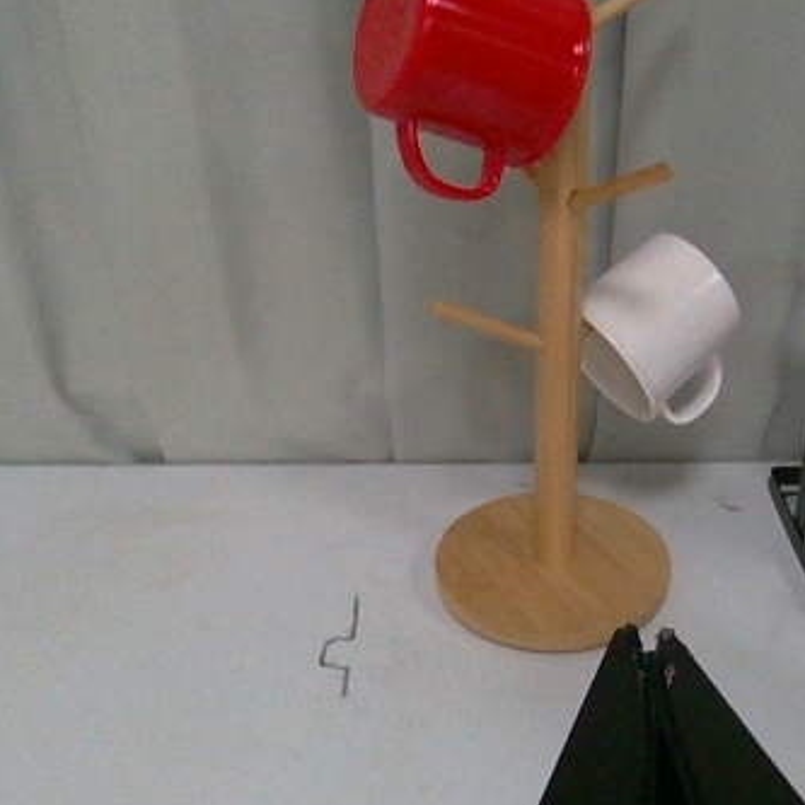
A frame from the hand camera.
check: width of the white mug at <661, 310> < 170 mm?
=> yep
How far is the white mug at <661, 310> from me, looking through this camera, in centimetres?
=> 44.8 cm
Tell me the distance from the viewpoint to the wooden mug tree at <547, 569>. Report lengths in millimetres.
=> 505 mm
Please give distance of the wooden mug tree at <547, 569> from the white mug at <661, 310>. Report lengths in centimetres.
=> 14.9 cm
